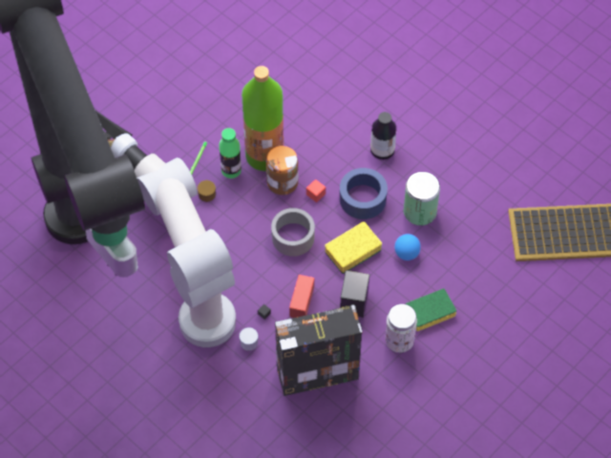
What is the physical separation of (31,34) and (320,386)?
97.0 cm

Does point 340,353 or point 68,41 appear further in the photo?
point 68,41

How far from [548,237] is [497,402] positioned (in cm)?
41.0

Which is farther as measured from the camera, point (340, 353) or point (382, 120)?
point (382, 120)

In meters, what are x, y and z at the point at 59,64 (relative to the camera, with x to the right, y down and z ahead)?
(-0.432, -0.289, 2.715)

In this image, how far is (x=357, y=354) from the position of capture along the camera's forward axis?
10.205ft

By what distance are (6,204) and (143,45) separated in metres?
0.53

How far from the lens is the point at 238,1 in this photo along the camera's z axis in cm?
373.9

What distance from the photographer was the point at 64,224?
336.9 centimetres

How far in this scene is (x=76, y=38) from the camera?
368.0 cm

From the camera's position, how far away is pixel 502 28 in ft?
12.12

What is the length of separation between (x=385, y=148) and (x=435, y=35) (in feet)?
1.26

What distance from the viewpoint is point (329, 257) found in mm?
3357

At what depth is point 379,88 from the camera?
3603 millimetres

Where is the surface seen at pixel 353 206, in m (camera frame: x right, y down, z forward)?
(0.105, -0.049, 3.380)

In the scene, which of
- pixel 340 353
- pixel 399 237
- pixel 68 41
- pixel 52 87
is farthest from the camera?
pixel 68 41

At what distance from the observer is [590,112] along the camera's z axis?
11.706 ft
